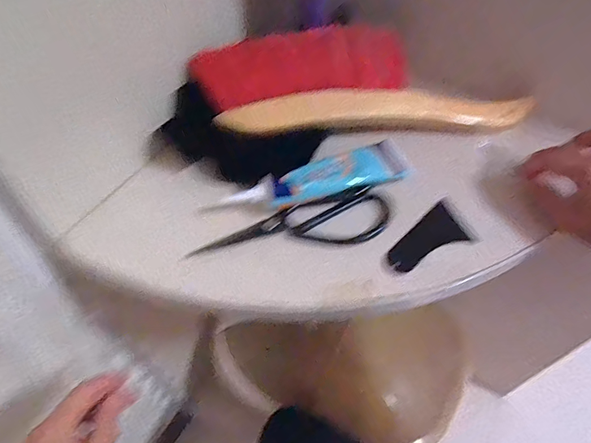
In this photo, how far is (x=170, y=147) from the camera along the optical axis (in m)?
0.439

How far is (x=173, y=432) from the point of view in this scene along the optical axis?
82.3 cm

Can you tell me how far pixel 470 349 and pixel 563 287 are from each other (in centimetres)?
21.6

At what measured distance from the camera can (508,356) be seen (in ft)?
2.333

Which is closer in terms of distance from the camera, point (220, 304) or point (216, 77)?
point (220, 304)

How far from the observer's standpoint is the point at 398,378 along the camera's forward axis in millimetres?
719

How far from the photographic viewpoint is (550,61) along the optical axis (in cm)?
43.4

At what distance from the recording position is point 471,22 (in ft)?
1.685

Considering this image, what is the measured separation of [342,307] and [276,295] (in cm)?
5.8

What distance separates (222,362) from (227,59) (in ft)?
1.579

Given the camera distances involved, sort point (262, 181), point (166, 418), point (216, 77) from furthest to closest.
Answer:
1. point (166, 418)
2. point (216, 77)
3. point (262, 181)

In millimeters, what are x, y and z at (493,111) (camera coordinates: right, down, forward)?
(223, -124, 469)

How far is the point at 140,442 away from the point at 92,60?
66.0 cm

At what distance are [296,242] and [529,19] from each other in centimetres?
33.4

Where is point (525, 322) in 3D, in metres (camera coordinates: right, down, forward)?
(0.369, 0.163, 0.669)

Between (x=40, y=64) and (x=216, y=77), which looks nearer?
(x=40, y=64)

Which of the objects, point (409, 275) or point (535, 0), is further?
point (535, 0)

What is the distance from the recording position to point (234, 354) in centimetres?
68.9

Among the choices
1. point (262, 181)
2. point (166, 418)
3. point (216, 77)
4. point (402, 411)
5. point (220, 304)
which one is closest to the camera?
point (220, 304)

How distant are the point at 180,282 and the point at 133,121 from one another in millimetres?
181

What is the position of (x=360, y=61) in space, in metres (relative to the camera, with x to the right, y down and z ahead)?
(0.070, -0.173, 0.452)

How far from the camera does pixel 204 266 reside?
36.8cm

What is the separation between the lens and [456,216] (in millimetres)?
404
